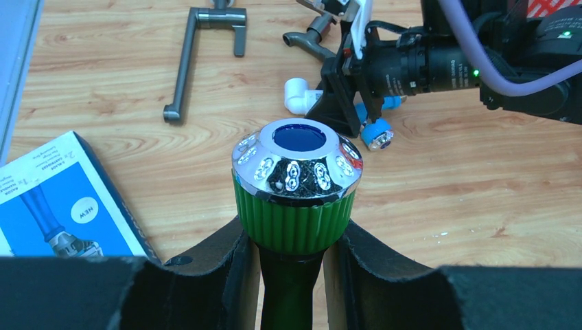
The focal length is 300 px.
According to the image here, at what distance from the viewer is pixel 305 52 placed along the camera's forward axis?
45.3 cm

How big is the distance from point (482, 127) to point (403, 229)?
8.07 inches

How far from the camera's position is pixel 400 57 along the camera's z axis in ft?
0.928

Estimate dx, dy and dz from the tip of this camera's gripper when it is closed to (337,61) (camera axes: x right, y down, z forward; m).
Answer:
(0.041, -0.119, 0.135)

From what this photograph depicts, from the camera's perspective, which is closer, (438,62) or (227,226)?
(227,226)

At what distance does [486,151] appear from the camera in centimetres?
41.4

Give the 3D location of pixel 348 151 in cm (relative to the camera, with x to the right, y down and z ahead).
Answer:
(1.6, -0.5, 8.8)

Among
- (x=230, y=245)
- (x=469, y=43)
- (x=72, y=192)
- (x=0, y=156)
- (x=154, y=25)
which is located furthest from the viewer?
(x=154, y=25)

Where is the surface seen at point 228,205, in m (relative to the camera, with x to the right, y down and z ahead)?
(-0.081, 0.046, 0.356)

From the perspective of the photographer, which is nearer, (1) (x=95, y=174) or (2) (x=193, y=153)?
(1) (x=95, y=174)

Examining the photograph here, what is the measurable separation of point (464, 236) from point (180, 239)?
0.342 m

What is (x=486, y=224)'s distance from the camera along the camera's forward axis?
37.3 cm

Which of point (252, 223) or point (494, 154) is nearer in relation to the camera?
point (252, 223)

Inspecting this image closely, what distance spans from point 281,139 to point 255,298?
6.3cm

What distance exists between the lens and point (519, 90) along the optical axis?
207 mm

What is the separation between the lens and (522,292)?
0.032 m

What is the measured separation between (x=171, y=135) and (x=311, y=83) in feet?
0.675

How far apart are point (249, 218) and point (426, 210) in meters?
0.340

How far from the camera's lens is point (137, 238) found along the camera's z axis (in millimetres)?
304

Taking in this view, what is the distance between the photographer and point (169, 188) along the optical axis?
0.358 metres

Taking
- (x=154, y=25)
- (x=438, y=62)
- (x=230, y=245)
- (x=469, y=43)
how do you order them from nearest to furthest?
(x=230, y=245) → (x=469, y=43) → (x=438, y=62) → (x=154, y=25)

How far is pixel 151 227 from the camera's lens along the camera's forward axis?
339mm

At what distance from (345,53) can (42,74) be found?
1.354 feet

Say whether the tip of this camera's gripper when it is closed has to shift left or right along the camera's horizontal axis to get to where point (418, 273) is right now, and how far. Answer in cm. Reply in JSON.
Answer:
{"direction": "right", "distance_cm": 2.6}

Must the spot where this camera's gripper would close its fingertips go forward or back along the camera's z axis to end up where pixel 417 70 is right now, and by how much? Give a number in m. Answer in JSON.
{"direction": "forward", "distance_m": 0.127}

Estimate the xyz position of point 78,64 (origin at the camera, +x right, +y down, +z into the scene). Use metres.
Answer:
(-0.307, -0.146, 0.413)

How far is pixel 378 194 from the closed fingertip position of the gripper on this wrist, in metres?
0.252
